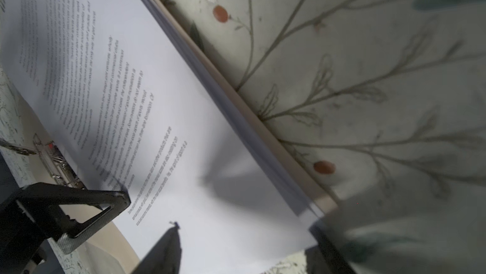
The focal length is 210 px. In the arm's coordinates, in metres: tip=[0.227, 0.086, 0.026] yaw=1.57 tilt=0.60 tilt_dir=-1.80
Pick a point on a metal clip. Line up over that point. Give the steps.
Metal clip: at (57, 167)
Going straight down, the gripper lands at: (258, 218)
Gap right in the image ≈ -0.298 m
Gap up in the image ≈ -0.071 m (measured parallel to the ground, though from here the point appears above the landing spot)
Image right, in the arm's axes = (cos(yaw), sin(yaw)) = (cos(1.57), sin(1.57)) = (0.001, 1.000)
Image up, in the arm's axes = (-sin(yaw), cos(yaw)) = (-1.000, 0.001)
Move = gap right * image right + gap up * image up = -0.298 * (0.001, 1.000) + (-0.071) * (-1.000, 0.001) = (0.071, -0.298) m
Goal = tip + move = (0.227, 0.086) + (0.071, -0.298) = (0.298, -0.212) m
Length of the move = sqrt(0.071^2 + (-0.298)^2) = 0.306 m
Lined up to begin with (within 0.02 m)? 0.306 >= 0.02, so no
